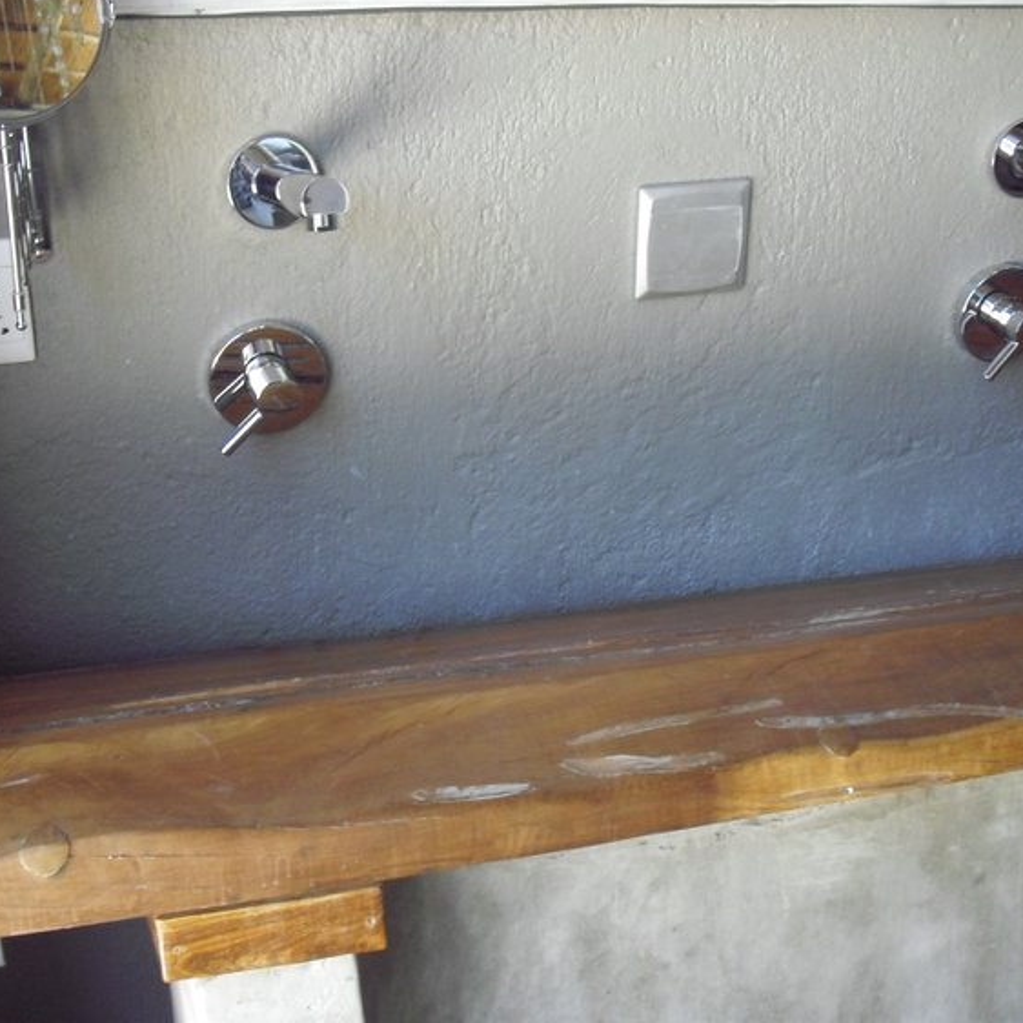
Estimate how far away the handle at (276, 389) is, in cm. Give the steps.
Edge pixels: (211, 404), (327, 353)
Real size ≈ 12.0 cm
Size in pixels = √((327 − 211)² + (404 − 353)²) = 127 px
Focal length ≈ 1600 px
Depth = focal length × real size ÷ size in pixels = 1600 × 12.0 ÷ 127 = 151.2 cm
